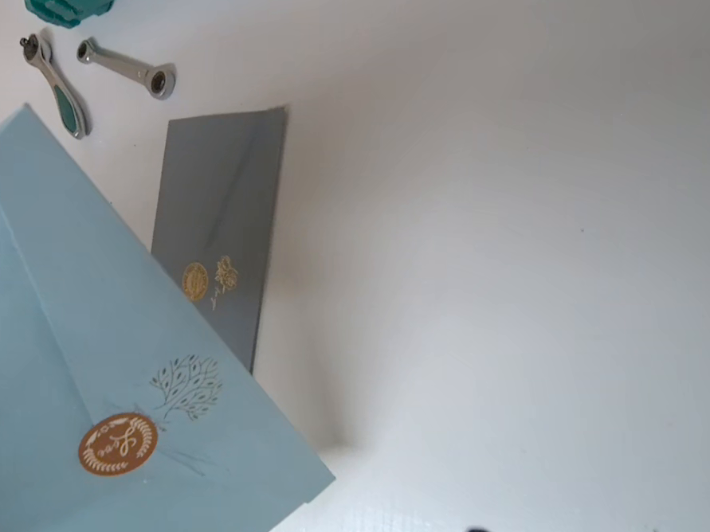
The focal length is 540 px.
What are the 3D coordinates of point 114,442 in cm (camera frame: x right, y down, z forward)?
(-9.0, 6.3, 18.8)

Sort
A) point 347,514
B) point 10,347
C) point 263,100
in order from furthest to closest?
1. point 263,100
2. point 347,514
3. point 10,347

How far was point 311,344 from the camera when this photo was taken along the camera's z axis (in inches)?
12.23

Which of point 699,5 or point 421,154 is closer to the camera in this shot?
point 699,5

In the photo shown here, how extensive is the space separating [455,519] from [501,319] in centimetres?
8.9

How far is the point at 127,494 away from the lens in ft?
0.670

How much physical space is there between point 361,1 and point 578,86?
0.124 m

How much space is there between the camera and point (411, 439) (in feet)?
0.929

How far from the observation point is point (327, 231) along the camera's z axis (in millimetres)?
314

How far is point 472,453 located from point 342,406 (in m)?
0.066

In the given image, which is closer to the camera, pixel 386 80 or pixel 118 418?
pixel 118 418

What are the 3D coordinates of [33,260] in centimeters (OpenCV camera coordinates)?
(-9.5, -0.2, 14.2)

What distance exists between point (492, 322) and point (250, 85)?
0.657ft

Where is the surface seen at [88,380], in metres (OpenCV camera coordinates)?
(-0.091, 0.037, 0.169)

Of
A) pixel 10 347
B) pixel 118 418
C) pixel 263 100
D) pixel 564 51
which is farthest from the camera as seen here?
pixel 263 100

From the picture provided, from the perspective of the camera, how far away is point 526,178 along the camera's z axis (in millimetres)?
273

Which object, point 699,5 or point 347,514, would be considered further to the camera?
point 347,514

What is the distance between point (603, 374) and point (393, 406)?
89mm

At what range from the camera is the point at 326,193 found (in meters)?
0.316

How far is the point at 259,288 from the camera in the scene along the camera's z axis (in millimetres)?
330

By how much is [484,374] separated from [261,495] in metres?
0.114

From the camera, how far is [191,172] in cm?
36.5

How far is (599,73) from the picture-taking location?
0.870 ft
